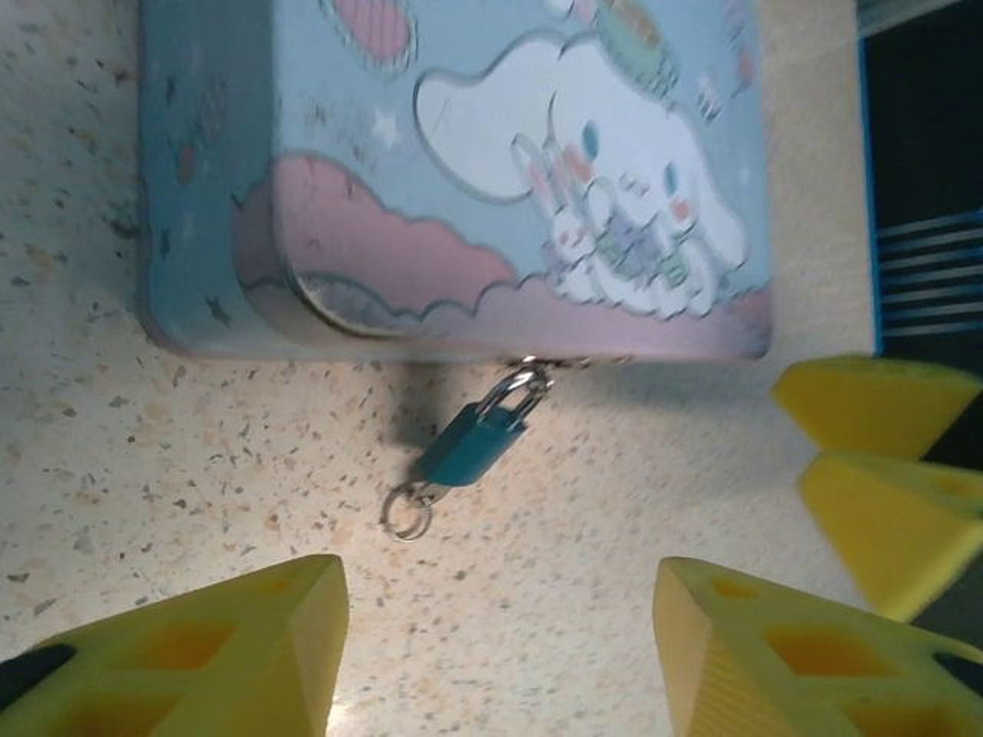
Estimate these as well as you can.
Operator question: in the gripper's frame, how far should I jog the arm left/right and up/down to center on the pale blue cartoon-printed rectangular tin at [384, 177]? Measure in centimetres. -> Left by 1.8 cm, then up by 5.7 cm.
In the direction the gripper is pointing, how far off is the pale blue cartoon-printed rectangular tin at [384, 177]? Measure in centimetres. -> 2.6 cm.
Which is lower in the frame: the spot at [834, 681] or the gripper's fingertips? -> The spot at [834, 681].
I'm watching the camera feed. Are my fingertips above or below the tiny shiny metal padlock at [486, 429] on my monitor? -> Below.
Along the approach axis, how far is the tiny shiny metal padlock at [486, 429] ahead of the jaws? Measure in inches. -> 2.7 in.
